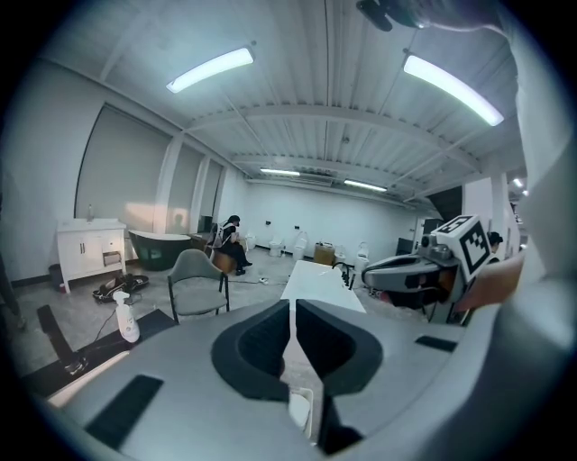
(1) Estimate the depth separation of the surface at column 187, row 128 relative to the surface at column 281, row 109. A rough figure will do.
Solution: That's about 0.4 m.
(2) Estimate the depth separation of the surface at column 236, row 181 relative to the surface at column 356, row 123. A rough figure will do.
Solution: That's about 2.9 m.
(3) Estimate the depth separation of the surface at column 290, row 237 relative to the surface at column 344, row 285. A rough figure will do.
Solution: That's about 3.3 m.
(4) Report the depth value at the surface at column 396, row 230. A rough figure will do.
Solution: Around 4.2 m.
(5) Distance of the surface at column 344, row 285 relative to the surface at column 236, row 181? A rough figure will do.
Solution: 4.5 m or so.
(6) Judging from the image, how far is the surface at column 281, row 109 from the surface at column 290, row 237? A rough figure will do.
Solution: Around 3.8 m.
